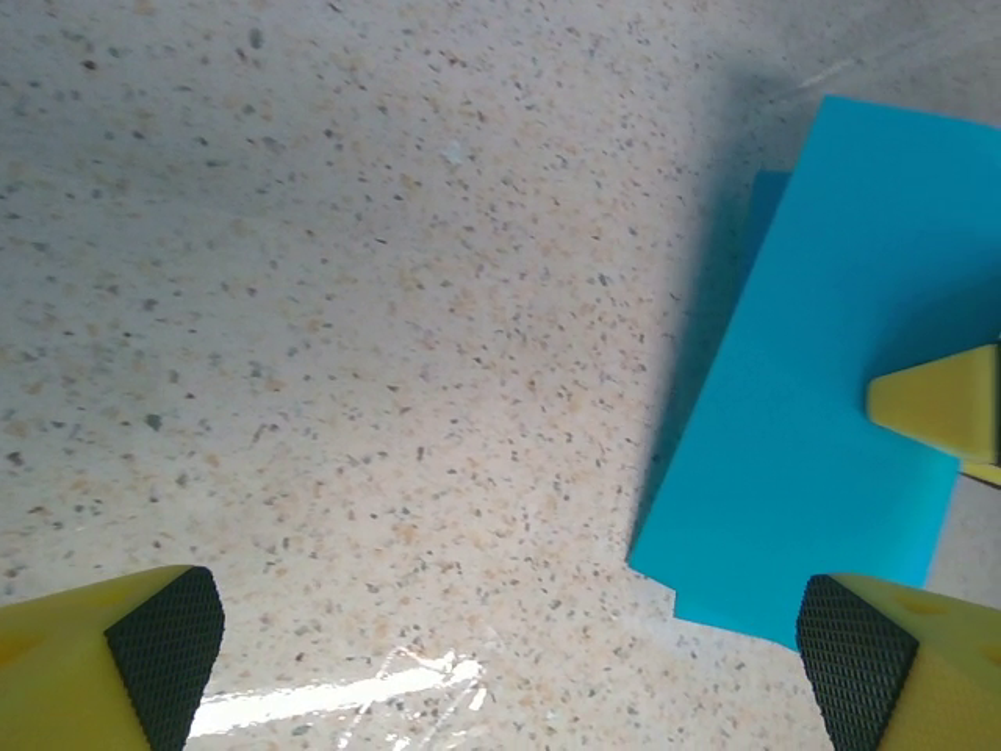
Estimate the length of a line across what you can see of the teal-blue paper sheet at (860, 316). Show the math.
True size ≈ 19.9 cm
Endpoints: (755, 635), (928, 114)
Size in pixels = √((928 − 755)² + (635 − 114)²) = 549 px
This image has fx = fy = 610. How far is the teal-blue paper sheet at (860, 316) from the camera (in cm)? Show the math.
Distance from the camera = focal length × true size / size in pixels = 610 × 19.9 / 549 = 22.1 cm
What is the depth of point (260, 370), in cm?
16.2
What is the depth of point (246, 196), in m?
0.161
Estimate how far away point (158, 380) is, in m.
0.149
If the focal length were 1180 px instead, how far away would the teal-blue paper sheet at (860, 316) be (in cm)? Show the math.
Distance from the camera = focal length × true size / size in pixels = 1180 × 19.9 / 549 = 42.8 cm
